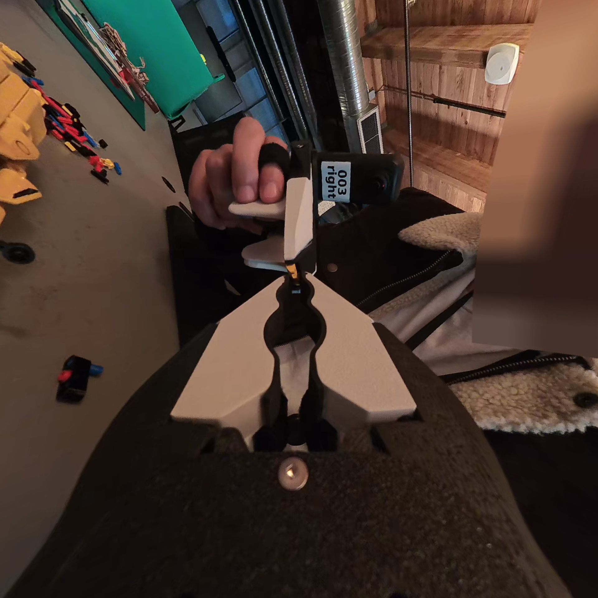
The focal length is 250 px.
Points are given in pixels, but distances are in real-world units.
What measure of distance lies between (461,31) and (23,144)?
3.72 meters

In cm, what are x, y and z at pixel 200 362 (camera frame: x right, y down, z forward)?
(-3.1, 2.0, 7.9)

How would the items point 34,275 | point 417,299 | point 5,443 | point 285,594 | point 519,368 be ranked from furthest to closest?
point 417,299, point 519,368, point 34,275, point 5,443, point 285,594

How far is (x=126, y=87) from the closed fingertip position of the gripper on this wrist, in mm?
847

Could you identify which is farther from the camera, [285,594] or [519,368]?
[519,368]

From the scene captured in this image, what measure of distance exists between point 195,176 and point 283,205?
0.10 metres

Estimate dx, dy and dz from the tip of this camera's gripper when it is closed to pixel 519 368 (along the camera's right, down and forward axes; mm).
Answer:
(192, 75, 66)

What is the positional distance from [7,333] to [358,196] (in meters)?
0.27

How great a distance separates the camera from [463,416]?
6.4 cm

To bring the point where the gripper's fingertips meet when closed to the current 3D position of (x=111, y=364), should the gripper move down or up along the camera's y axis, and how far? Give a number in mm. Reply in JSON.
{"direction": "down", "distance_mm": 54}

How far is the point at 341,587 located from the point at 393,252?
0.35 m

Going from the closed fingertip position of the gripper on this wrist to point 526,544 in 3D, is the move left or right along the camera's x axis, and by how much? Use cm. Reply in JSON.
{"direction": "right", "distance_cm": 4.0}

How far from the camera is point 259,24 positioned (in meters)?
4.60

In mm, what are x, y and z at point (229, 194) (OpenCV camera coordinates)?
(-56, -85, 203)

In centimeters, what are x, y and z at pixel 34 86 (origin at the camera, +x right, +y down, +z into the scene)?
(-26.1, -21.0, 24.8)

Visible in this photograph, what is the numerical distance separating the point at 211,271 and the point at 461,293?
329 millimetres

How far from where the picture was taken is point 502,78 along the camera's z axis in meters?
1.98

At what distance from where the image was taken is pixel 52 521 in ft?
0.30

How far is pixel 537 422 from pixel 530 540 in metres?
0.20

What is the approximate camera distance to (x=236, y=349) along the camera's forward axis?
0.08 meters

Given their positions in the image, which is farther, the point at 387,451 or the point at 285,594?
the point at 387,451

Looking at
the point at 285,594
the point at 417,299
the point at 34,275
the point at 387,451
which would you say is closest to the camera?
the point at 285,594

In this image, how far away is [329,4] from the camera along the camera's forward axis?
2646mm

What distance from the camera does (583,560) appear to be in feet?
0.52

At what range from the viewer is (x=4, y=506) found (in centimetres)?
8.4

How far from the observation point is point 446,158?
3.32 m

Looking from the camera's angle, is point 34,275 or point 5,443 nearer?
point 5,443
